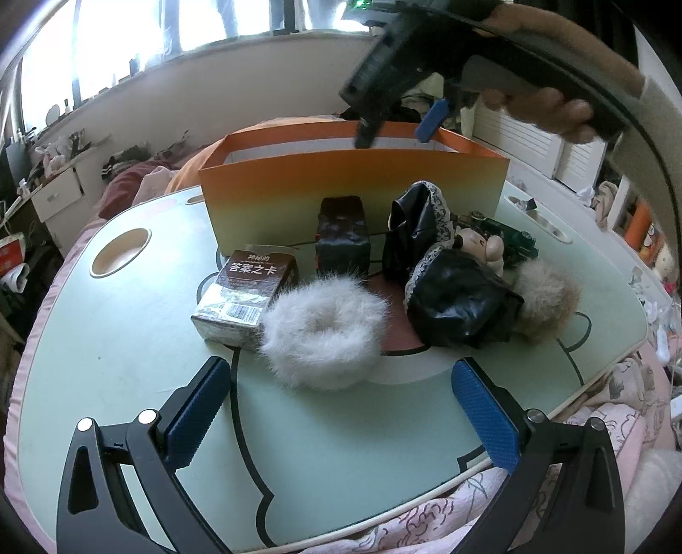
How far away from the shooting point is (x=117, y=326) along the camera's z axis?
5.10 inches

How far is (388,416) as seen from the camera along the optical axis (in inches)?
4.00

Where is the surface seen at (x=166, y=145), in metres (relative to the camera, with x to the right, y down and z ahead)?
(-0.963, -0.782, 1.056)

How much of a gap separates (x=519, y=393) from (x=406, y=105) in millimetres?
1435

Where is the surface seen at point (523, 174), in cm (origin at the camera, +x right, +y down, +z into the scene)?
(76.3, -46.8, 82.1)

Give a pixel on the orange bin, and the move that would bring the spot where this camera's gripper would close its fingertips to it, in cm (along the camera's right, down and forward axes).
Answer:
[284,188], offset (-3.3, -9.4, 1.8)

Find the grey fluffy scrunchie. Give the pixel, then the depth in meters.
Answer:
(323,333), 0.102 meters

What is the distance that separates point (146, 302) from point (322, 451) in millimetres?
149

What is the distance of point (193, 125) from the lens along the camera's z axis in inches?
41.40

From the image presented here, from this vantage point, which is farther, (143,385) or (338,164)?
(338,164)

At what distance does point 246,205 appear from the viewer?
0.493 feet

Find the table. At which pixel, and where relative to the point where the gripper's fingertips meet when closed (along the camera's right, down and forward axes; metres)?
[127,362], offset (-0.125, 0.010, -0.019)

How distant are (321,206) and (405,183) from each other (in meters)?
0.061

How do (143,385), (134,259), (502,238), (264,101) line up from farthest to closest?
(264,101), (134,259), (502,238), (143,385)

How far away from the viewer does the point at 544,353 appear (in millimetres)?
118

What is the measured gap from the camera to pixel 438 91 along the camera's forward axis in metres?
0.923

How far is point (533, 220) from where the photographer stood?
0.232 m

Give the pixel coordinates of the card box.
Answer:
[245,293]

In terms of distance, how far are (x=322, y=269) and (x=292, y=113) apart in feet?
4.676

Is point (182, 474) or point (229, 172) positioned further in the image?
point (229, 172)

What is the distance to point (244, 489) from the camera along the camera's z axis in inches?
2.98
